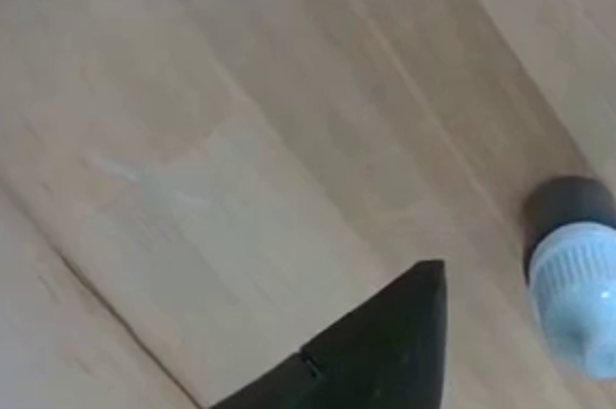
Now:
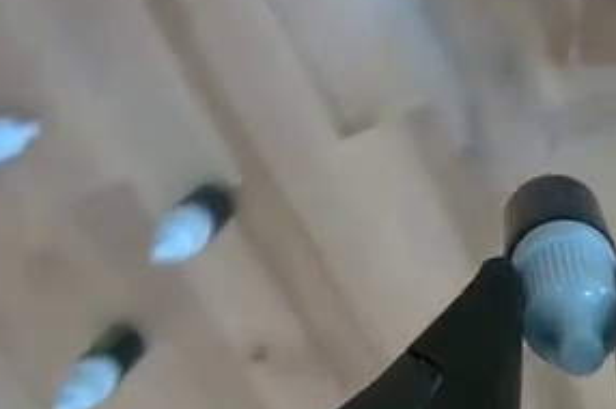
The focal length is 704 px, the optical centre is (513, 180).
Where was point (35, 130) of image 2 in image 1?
out of view
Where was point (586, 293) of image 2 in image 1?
moved
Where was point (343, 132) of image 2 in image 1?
out of view
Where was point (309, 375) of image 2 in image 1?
out of view
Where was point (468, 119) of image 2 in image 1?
out of view
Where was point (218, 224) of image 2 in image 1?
out of view
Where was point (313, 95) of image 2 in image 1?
out of view
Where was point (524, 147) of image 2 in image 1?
out of view
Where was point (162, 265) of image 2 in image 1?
out of view
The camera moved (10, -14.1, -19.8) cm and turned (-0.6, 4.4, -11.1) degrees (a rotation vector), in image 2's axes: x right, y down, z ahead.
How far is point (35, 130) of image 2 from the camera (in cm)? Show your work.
In image 1: out of view, so can't triangulate
Estimated depth ~ 26.8 cm
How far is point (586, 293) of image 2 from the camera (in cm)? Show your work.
In image 1: it moved, so can't triangulate
Estimated depth ~ 9.7 cm
